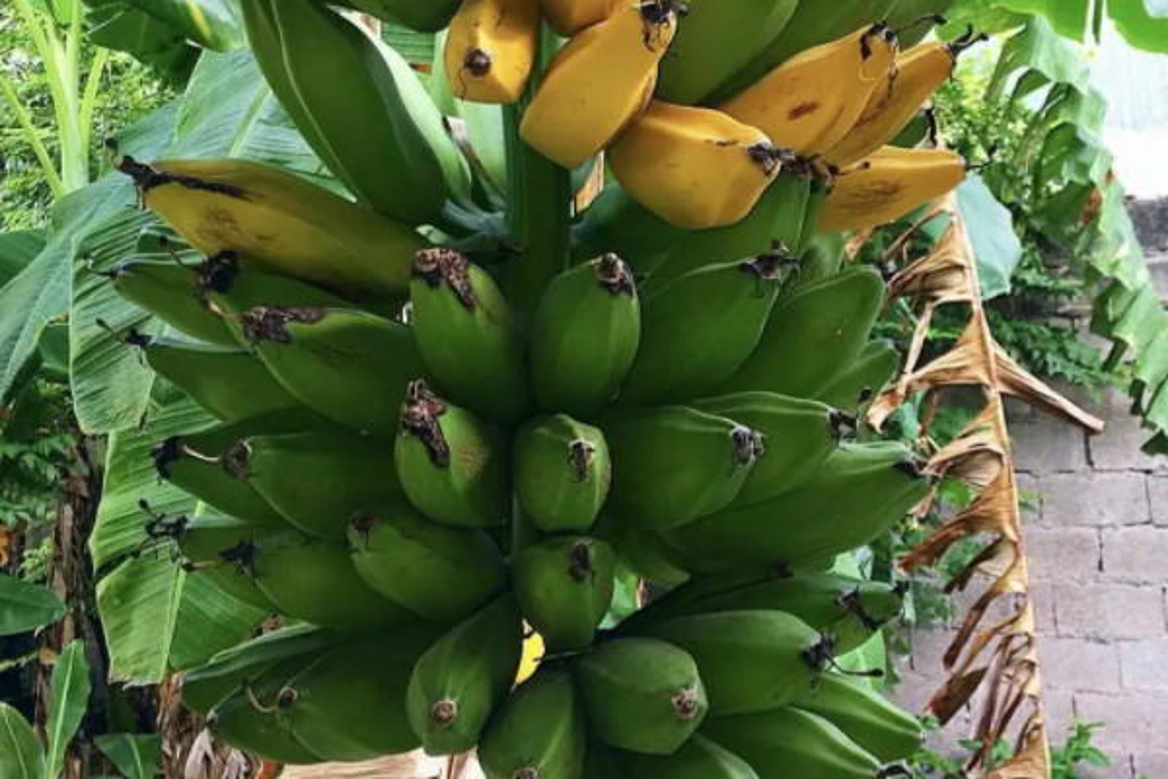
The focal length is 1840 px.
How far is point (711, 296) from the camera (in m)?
0.81
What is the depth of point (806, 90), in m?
0.82
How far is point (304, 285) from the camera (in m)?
0.84
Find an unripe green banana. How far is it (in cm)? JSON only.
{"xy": [789, 596], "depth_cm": 84.4}
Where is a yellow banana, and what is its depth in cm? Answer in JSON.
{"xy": [279, 222], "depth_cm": 82.6}
